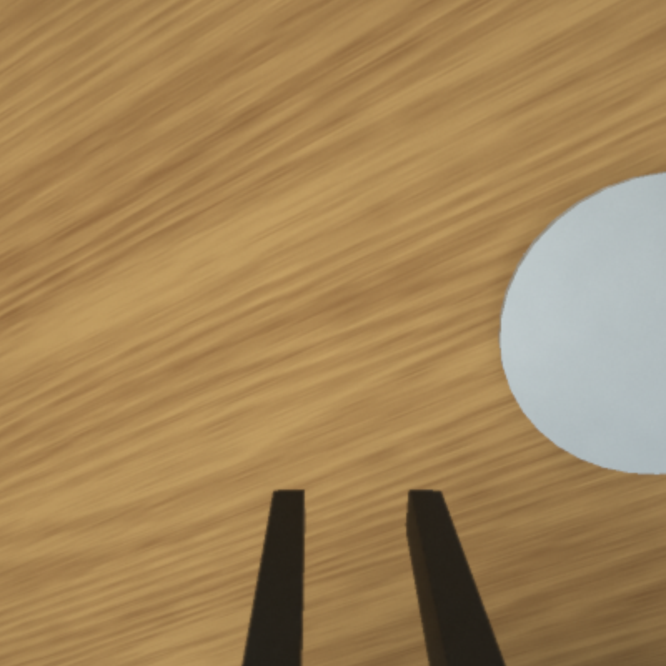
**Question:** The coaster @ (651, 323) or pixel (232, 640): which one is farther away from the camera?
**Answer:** Pixel (232, 640), I'd say.

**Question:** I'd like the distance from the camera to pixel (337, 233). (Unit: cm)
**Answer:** Pixel (337, 233) sits about 19.5 cm away.

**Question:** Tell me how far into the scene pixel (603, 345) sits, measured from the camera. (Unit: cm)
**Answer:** Maybe 19.1 cm.

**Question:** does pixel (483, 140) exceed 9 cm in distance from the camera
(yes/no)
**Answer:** Yes

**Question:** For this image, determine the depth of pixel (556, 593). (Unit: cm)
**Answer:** Depth: 22.2 cm.

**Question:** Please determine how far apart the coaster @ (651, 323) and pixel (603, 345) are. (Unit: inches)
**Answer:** It comes to 0.6 in.

